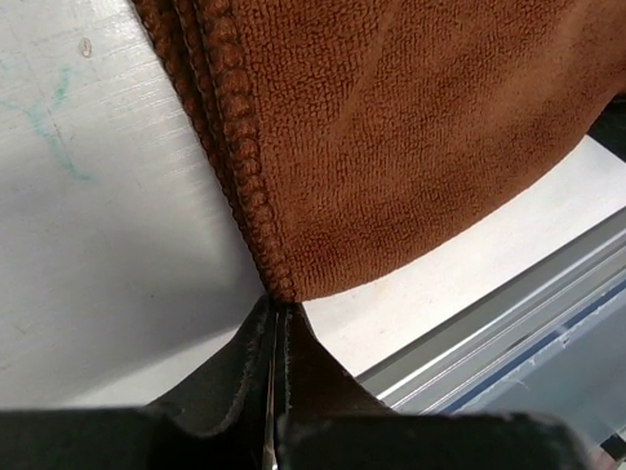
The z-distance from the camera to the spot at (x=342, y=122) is 11.3 cm.
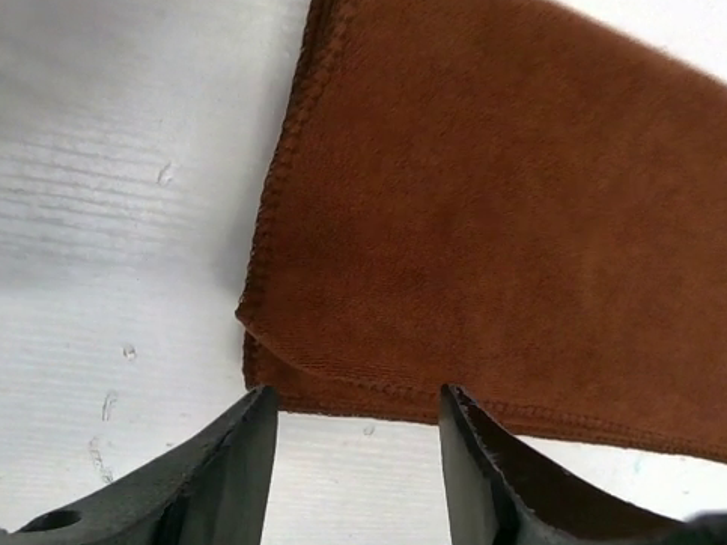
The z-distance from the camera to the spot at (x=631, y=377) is 23.4 cm.
